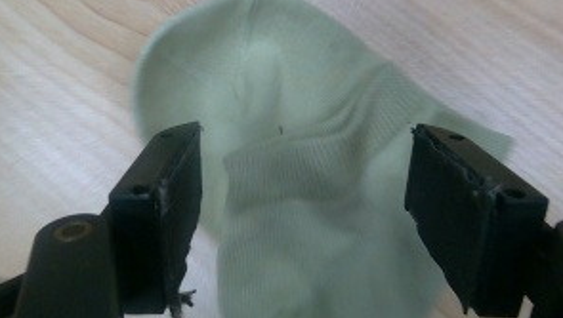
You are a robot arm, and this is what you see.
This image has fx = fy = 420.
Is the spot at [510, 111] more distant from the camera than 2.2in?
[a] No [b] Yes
[b] Yes
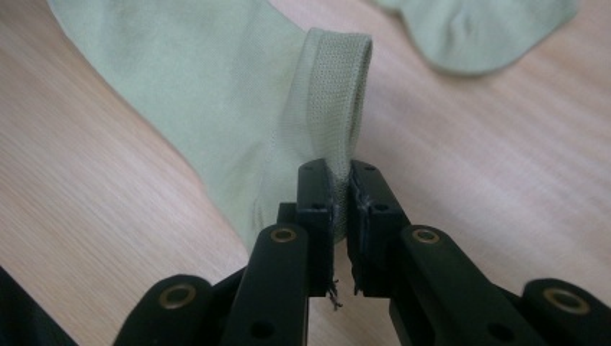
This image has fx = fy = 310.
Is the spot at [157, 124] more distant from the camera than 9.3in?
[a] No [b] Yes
[a] No
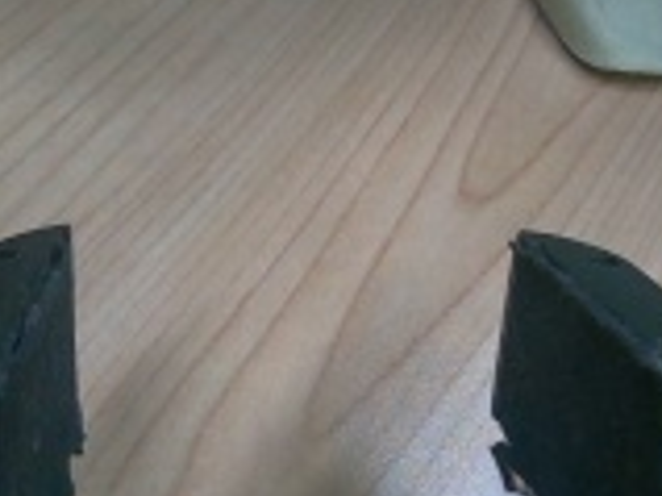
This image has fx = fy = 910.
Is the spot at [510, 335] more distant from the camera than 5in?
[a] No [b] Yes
[a] No
